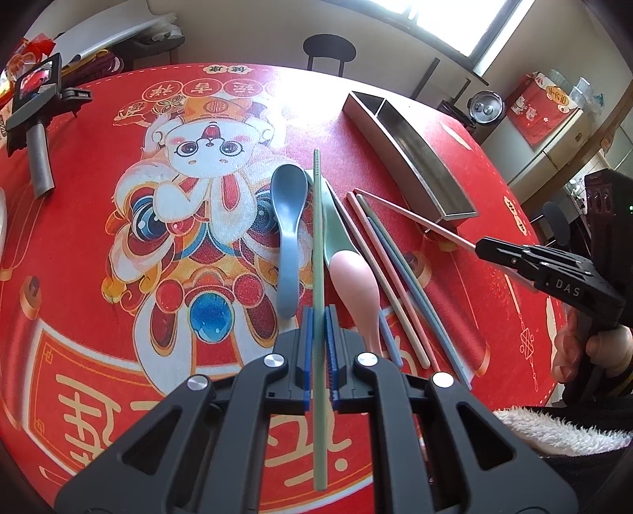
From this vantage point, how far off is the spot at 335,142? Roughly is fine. 13 inches.
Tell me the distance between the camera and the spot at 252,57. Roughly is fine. 34 inches.
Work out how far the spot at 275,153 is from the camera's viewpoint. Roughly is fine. 11 inches.
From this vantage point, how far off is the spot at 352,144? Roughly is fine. 13 inches.
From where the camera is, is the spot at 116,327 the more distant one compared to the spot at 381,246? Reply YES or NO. NO.
